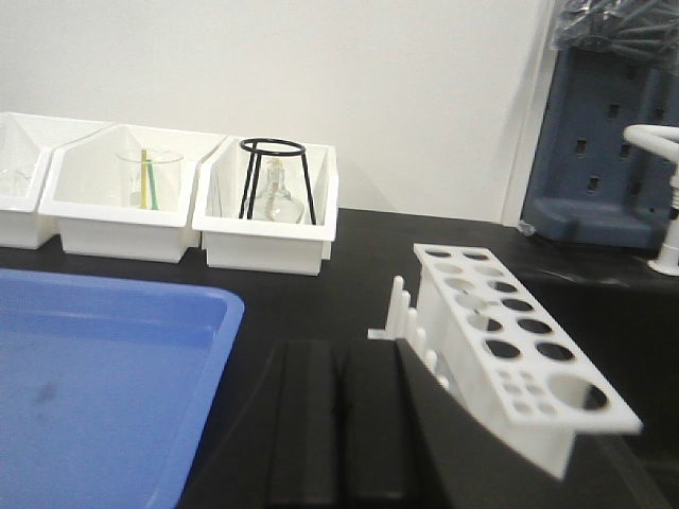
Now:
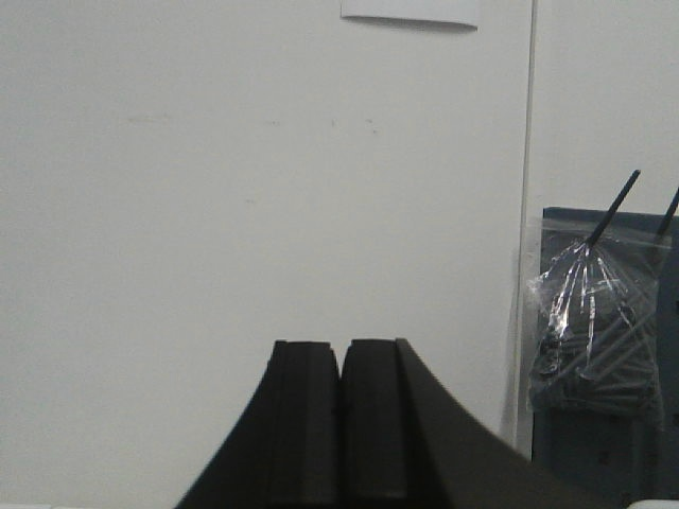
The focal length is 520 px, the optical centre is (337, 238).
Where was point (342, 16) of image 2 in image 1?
out of view
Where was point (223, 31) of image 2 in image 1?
out of view
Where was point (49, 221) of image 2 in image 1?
out of view
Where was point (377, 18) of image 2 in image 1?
out of view
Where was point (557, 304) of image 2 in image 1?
out of view
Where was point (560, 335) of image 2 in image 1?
out of view
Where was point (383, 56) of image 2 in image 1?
out of view
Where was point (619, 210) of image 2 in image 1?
out of view
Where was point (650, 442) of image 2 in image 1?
[660, 98]
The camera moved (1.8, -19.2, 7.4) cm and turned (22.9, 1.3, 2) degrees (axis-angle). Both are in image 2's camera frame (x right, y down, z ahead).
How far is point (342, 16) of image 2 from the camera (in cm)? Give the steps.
In image 1: out of view, so can't triangulate
Depth by eye ≈ 78.6 cm
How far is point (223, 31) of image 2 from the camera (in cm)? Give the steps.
In image 1: out of view, so can't triangulate
Depth by eye ≈ 77.3 cm
